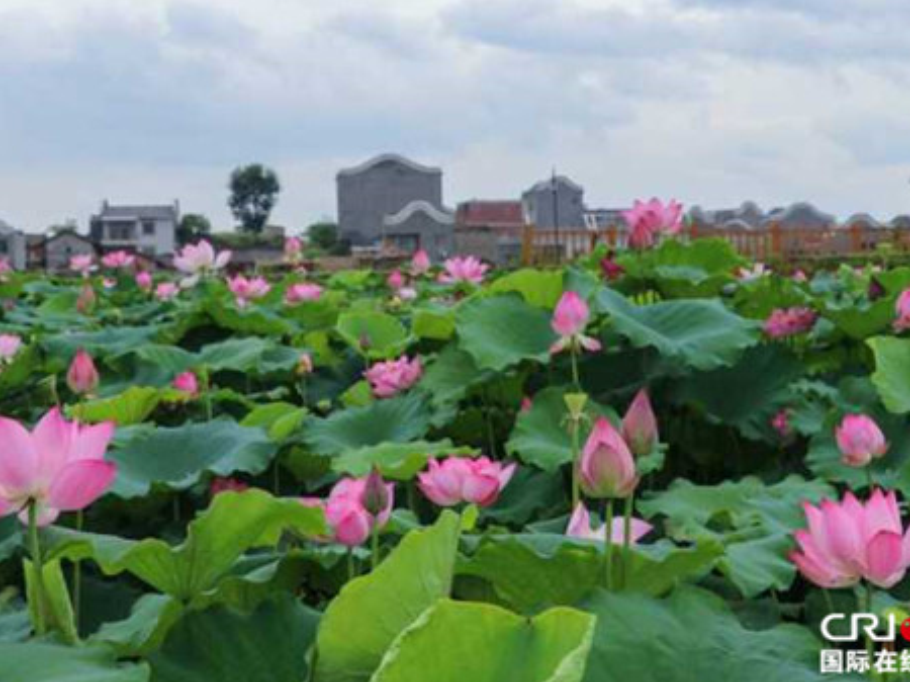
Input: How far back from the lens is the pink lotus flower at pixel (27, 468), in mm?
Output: 2488 millimeters
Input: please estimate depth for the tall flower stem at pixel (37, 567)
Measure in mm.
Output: 2506 millimeters
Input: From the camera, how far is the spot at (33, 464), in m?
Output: 2.489 meters
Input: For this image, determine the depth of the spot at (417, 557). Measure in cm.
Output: 232.3 centimeters
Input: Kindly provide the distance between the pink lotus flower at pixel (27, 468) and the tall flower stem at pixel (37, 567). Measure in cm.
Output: 11.9 centimeters
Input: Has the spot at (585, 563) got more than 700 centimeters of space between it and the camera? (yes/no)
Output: no
